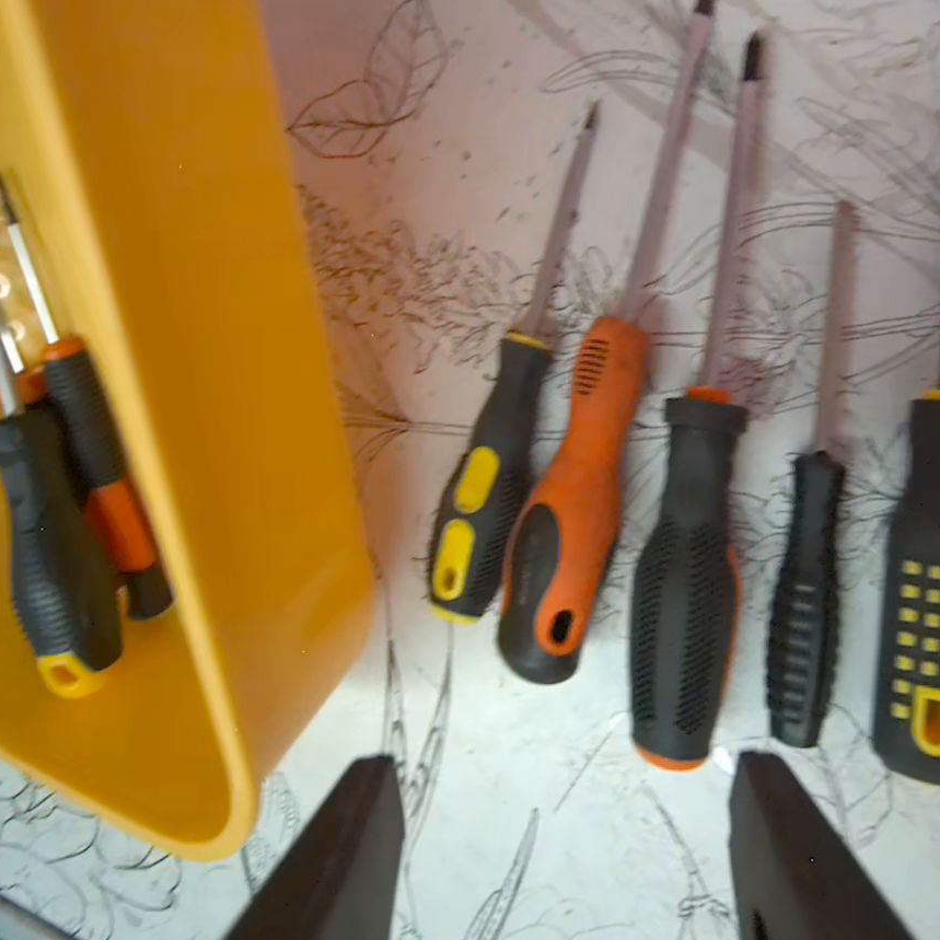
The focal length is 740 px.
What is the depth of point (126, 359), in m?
0.129
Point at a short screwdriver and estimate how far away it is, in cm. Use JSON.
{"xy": [563, 542], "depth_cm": 20.7}
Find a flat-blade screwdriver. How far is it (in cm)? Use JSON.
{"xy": [935, 596], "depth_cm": 18.7}
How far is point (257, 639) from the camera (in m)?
0.165
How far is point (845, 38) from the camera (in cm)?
22.2
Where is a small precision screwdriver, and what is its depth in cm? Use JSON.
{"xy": [489, 483], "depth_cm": 22.3}
